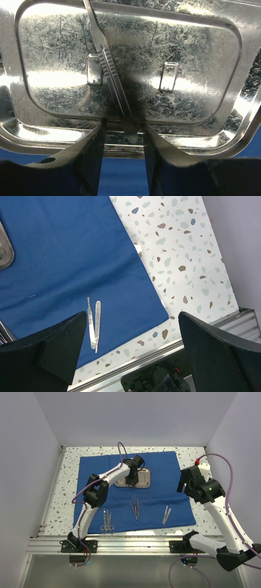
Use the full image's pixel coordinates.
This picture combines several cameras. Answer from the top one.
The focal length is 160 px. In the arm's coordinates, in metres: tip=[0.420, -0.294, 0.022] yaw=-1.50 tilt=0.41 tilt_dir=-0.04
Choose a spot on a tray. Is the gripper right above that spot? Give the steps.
Tray: pixel (196, 81)
Where the gripper would land: (124, 125)
Gap right in the image ≈ 0.060 m
Gap up in the image ≈ 0.042 m
Image right, in the arm's axes = (cos(yaw), sin(yaw)) = (cos(-1.50), sin(-1.50)) = (0.071, -0.997)
Image up, in the arm's axes = (-sin(yaw), cos(yaw)) = (0.997, 0.071)
Move = gap right × image right + gap up × image up = 0.060 × (0.071, -0.997) + 0.042 × (0.997, 0.071) = (0.046, -0.057) m
Goal = tip + move = (0.420, -0.294) + (0.046, -0.057) = (0.466, -0.351) m
Distance to move = √(0.046² + (-0.057)²) = 0.073 m
Lined up (within 0.02 m)? 0.073 ≥ 0.02, so no
